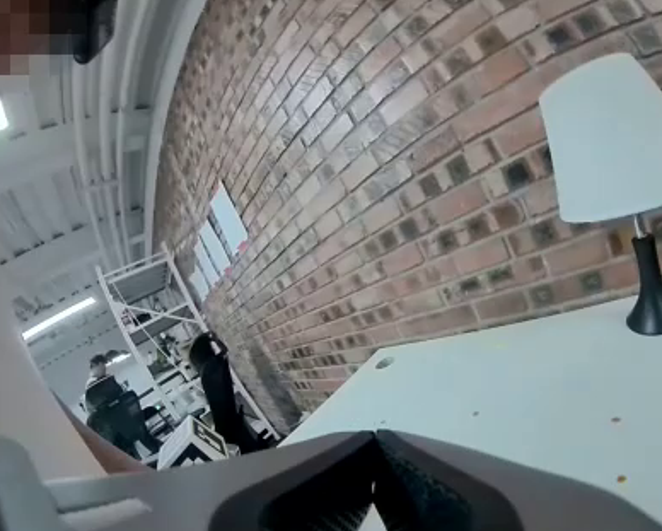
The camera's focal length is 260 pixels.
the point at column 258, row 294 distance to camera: 49.1in
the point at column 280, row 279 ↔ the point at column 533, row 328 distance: 35.1in
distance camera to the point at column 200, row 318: 84.2in
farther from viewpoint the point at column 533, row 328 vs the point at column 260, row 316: the point at column 260, row 316
